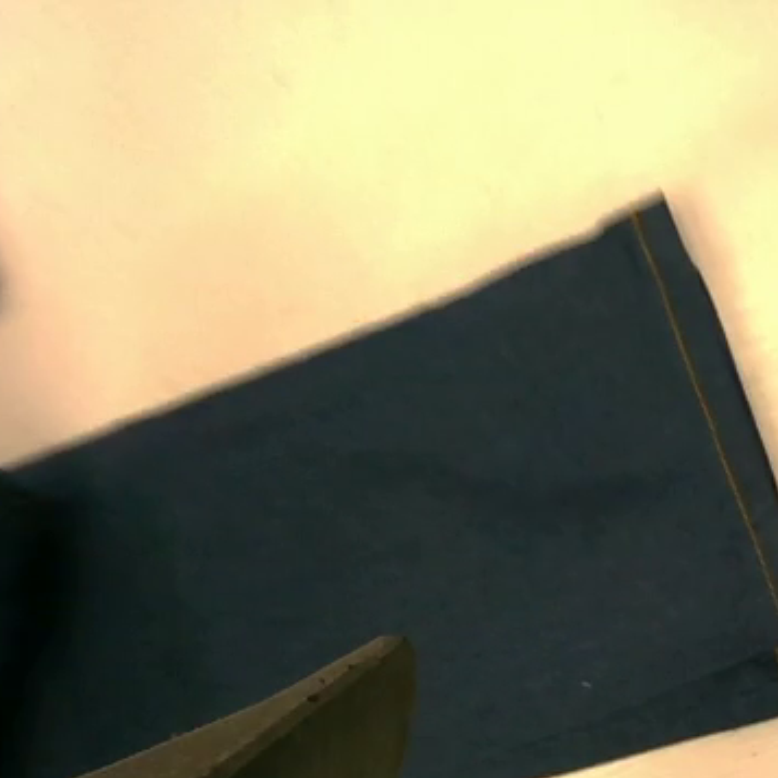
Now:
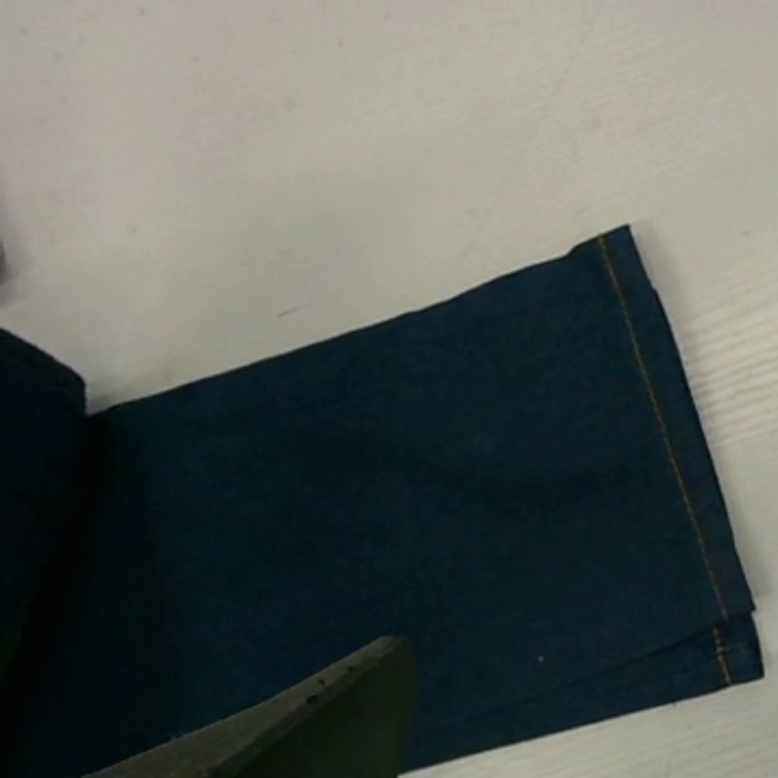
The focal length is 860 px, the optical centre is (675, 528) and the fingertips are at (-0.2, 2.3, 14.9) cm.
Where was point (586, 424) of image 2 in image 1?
[626, 422]
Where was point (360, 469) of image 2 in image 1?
[379, 481]
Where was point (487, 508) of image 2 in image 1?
[519, 521]
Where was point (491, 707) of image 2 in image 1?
[534, 736]
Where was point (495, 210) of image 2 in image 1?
[513, 184]
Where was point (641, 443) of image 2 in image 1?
[687, 442]
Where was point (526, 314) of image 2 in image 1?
[552, 302]
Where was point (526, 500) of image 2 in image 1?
[562, 509]
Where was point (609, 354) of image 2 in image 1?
[646, 343]
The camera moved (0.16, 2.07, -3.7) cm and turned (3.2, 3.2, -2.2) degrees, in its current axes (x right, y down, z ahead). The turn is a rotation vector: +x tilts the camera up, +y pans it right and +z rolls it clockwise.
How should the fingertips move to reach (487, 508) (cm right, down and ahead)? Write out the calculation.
Same point in image 1: (519, 521)
Lens distortion: small
Corrected for the turn = (519, 521) rotated by (-3.2, -3.2, 2.2) degrees = (468, 562)
Parallax in y = 562 − 508 = 54 px
Pixels from centre = 562 − 528 = 34 px
Depth = (focal length × move down − pixels from centre × move ahead) / parallax = (860 × 2.07 − 34 × (-3.7)) / 54 = (1780.2 − (-125.8)) / 54 = 1906 / 54 = 35.3 cm
Right of the camera = (x − centre x) × depth / focal length = (487 − 675) × 35.3 / 860 = -7.7 cm
Down from the camera = (y − centre y) × depth / focal length = (508 − 528) × 35.3 / 860 = -0.8 cm
Offset = (right, down, depth) − fingertips = (-7.7, -0.8, 35.3) − (-0.2, 2.3, 14.9) = (-7.5, -3.1, 20.4) cm
Is that point where the fingertips would close? no
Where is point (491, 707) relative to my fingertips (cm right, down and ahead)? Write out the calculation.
Same point in image 1: (534, 736)
Lens distortion: small
Corrected for the turn = (534, 736) rotated by (-3.2, -3.2, 2.2) degrees = (473, 784)
Parallax in y = 784 − 707 = 77 px
Pixels from centre = 784 − 528 = 256 px
Depth = (focal length × move down − pixels from centre × move ahead) / parallax = (860 × 2.07 − 256 × (-3.7)) / 77 = (1780.2 − (-947.2)) / 77 = 2727.4 / 77 = 35.4 cm
Right of the camera = (x − centre x) × depth / focal length = (491 − 675) × 35.4 / 860 = -7.6 cm
Down from the camera = (y − centre y) × depth / focal length = (707 − 528) × 35.4 / 860 = 7.4 cm
Offset = (right, down, depth) − fingertips = (-7.6, 7.4, 35.4) − (-0.2, 2.3, 14.9) = (-7.4, 5.1, 20.5) cm
Is that point where the fingertips would close? no
